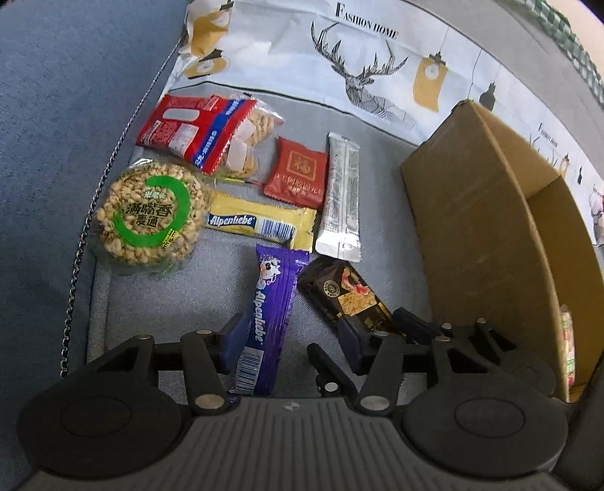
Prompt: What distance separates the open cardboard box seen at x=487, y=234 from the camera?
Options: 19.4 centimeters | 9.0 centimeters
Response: 19.4 centimeters

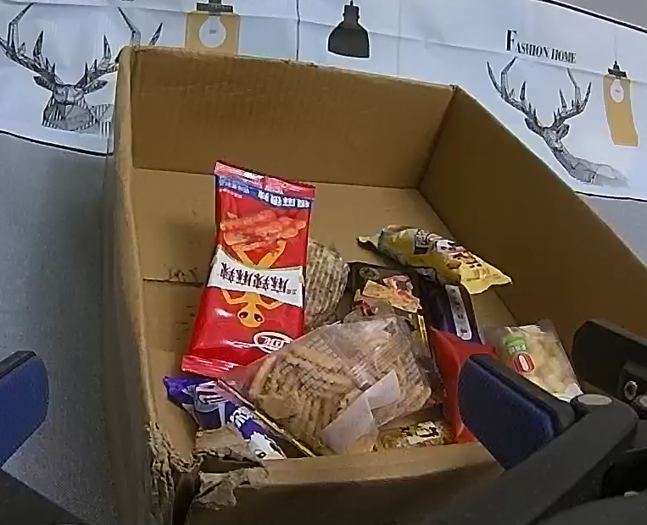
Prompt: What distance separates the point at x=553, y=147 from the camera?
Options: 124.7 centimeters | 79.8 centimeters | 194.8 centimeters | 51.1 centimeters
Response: 79.8 centimeters

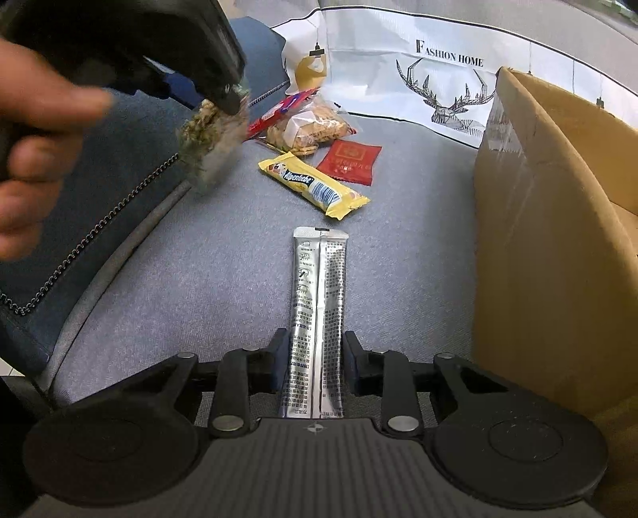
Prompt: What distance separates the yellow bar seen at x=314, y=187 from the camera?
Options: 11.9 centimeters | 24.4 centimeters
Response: 24.4 centimeters

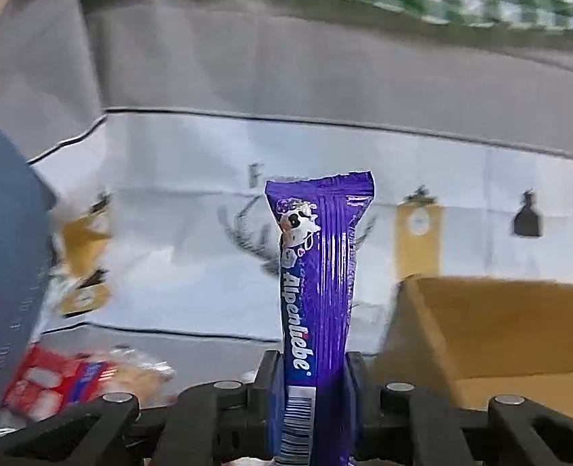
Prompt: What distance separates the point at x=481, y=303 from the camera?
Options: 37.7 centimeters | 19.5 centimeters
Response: 37.7 centimeters

